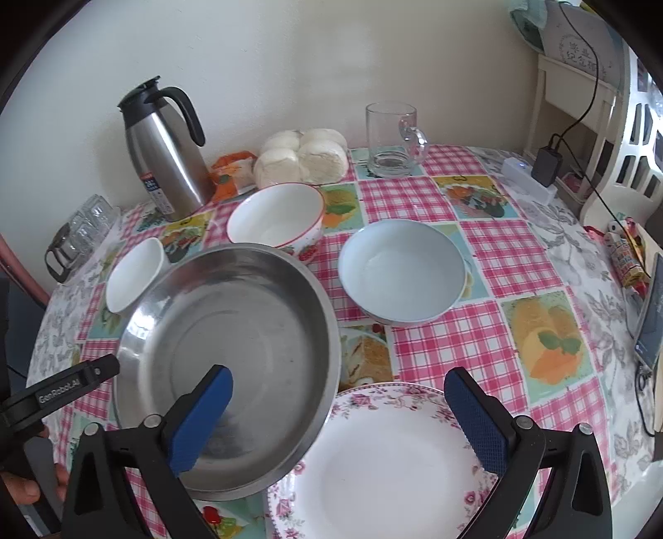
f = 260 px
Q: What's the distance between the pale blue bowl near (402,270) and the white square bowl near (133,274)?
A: The distance from the pale blue bowl near (402,270) to the white square bowl near (133,274) is 36 centimetres.
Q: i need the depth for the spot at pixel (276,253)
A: The distance between the lens and the spot at pixel (276,253) is 23 centimetres.
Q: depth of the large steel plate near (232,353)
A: In camera coordinates, the large steel plate near (232,353) has a depth of 21 centimetres.
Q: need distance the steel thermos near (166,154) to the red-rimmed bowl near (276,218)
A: Straight-line distance, the steel thermos near (166,154) to the red-rimmed bowl near (276,218): 24 centimetres.
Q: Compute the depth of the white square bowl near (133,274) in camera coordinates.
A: The distance from the camera to the white square bowl near (133,274) is 29 centimetres.
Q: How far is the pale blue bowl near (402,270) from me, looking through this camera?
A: Looking through the camera, the pale blue bowl near (402,270) is about 24 centimetres away.
